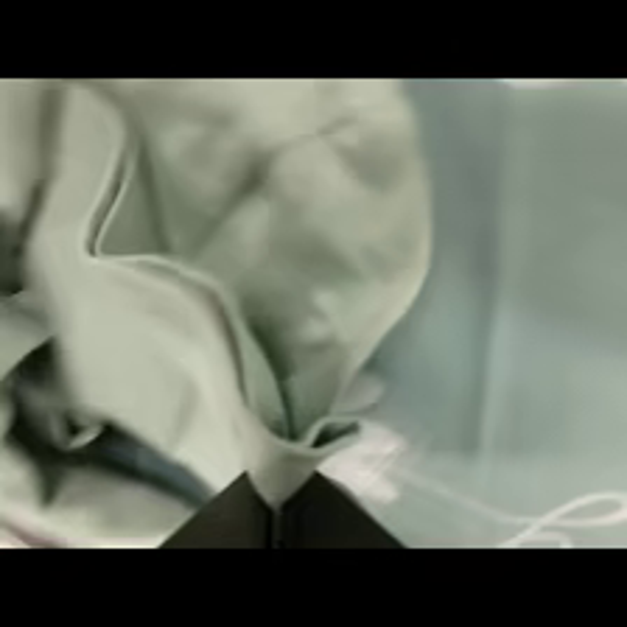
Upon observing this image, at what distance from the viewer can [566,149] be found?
0.410 feet

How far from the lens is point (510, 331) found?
0.505 ft

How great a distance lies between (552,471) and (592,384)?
0.033 metres

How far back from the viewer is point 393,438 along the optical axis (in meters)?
0.200

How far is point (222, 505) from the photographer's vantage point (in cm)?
15.2

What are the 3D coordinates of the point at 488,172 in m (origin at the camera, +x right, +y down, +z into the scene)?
(0.047, -0.039, 0.140)

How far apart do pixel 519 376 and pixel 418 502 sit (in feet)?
0.210

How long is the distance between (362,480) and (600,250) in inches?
4.41

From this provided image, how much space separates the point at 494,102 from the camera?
0.131 m

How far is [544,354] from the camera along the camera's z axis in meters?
0.149

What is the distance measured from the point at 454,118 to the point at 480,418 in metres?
0.079

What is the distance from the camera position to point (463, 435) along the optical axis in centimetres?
18.2

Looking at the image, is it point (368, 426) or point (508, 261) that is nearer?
point (508, 261)

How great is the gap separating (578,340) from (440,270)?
3.7cm

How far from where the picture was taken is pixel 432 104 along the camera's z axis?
142 mm

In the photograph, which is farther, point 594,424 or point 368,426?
point 368,426

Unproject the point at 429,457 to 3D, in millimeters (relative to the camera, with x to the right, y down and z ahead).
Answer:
(48, 33, 195)

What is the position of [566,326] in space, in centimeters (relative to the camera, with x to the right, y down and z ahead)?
(6.5, -0.5, 14.2)

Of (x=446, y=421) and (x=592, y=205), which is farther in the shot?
(x=446, y=421)

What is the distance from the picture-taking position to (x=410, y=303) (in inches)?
6.82

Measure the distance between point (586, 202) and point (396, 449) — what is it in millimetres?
99
